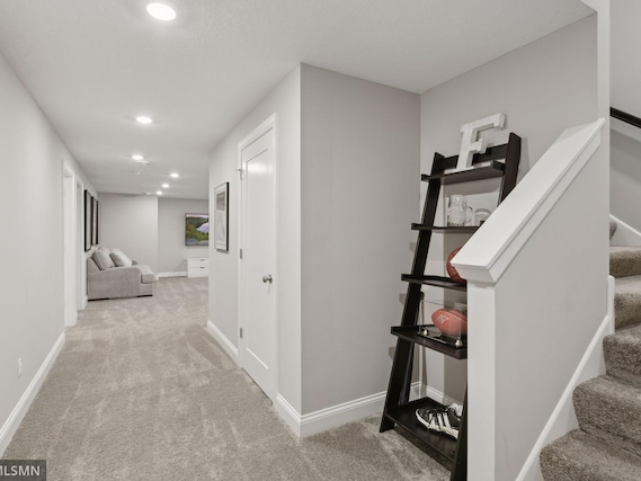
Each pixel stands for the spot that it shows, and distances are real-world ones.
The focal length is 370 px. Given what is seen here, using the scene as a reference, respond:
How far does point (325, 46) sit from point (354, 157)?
66 centimetres

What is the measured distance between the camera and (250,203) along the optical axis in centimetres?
312

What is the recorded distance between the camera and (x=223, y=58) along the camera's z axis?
7.36ft

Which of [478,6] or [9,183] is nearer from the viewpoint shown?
[478,6]

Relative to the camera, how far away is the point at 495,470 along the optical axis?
1.39 meters

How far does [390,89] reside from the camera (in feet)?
8.41

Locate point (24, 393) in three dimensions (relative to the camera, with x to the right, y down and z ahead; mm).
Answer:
(-2017, 1044, 2571)

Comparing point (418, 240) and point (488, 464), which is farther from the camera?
point (418, 240)

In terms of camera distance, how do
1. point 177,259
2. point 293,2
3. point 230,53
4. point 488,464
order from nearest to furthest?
point 488,464 < point 293,2 < point 230,53 < point 177,259

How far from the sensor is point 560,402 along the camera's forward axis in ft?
5.24

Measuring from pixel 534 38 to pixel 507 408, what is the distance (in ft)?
6.13

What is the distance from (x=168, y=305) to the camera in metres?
6.34

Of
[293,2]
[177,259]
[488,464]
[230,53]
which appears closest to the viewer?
[488,464]

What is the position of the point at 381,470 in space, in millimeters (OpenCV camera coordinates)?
(312, 1174, 1890)

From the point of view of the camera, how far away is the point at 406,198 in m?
2.61

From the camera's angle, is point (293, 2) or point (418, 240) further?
point (418, 240)

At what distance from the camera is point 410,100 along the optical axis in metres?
2.65

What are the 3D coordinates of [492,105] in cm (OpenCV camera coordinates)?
(104, -81, 221)

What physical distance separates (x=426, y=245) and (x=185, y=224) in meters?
9.82

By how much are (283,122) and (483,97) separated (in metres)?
1.27

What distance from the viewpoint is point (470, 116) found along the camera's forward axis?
2331 mm

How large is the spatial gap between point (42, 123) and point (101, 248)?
6148mm

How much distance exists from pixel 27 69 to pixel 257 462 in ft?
9.18
